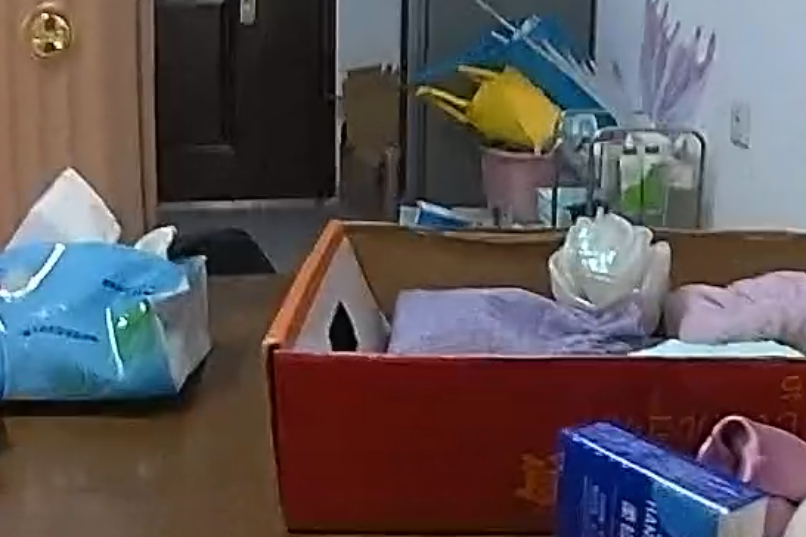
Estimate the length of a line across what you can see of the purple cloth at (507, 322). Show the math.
Physical size ≈ 12.2 cm
Edge pixels: (391, 322), (639, 322)
Apparent size = 639 − 391 = 248 px
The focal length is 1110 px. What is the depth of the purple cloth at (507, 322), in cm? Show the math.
Distance from the camera = focal length × physical size / apparent size = 1110 × 12.2 / 248 = 54.6 cm
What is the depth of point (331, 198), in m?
4.801
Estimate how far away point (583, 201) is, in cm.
235.3
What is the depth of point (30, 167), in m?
0.571
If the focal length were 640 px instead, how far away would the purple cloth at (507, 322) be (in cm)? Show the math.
Distance from the camera = focal length × physical size / apparent size = 640 × 12.2 / 248 = 31.5 cm
